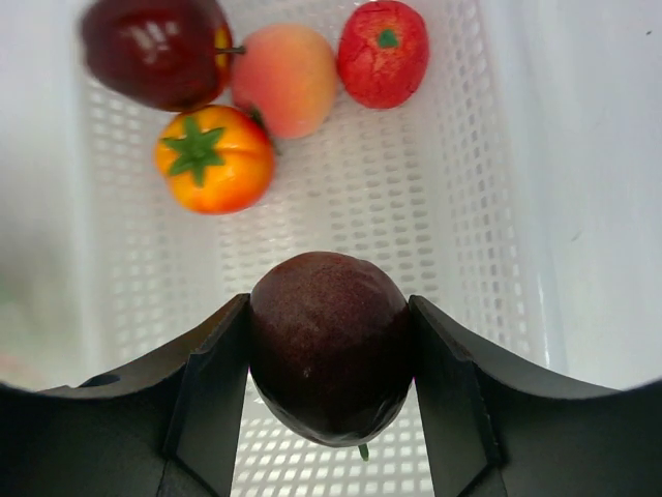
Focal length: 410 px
Measured from the camera, the peach fruit is 25.4 cm away.
The breadth of the orange-yellow tomato near (x=214, y=155) is about 7.3 cm.
The peach fruit is roughly 6.9 cm across.
